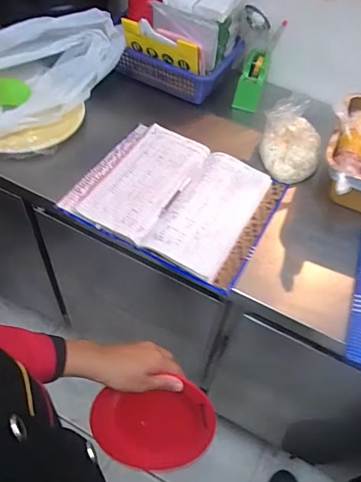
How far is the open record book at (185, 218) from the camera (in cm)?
78.3
